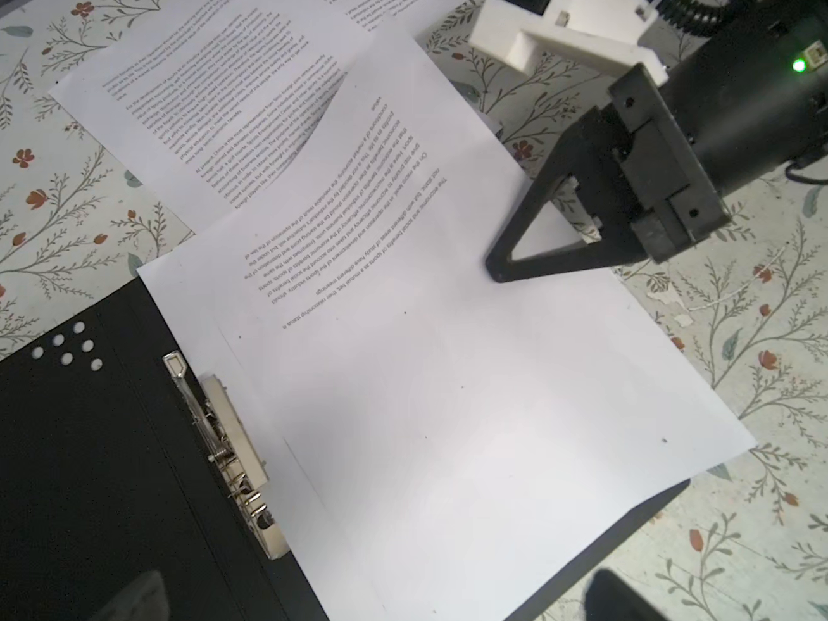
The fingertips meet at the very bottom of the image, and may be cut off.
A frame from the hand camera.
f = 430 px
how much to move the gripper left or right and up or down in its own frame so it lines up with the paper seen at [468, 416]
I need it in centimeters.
Move 6.1 cm to the right and 6.4 cm down.
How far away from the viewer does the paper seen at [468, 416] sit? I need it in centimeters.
26.4 cm, roughly.
